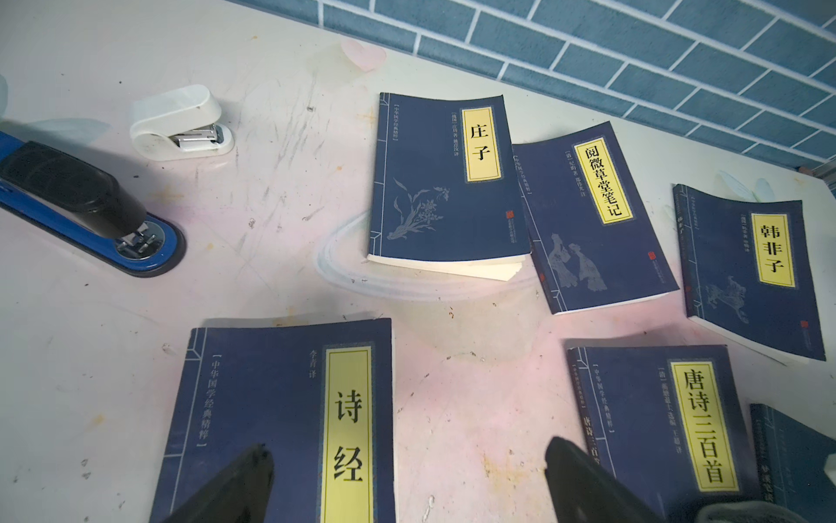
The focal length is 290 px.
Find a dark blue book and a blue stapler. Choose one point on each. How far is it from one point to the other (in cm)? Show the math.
Dark blue book: at (288, 387), depth ~ 17.7 cm
Blue stapler: at (97, 213), depth ~ 15.5 cm
Offset across the image ~ 13.2 cm
Depth offset = 17.7 - 15.5 = 2.2 cm
Total distance = sqrt(offset across the image**2 + depth offset**2) = sqrt(13.2**2 + 2.2**2) = 13.4 cm
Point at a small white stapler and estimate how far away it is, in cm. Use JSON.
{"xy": [175, 127], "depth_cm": 21.4}
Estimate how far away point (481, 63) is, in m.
0.39
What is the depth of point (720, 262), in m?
0.33
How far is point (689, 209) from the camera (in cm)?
35.5
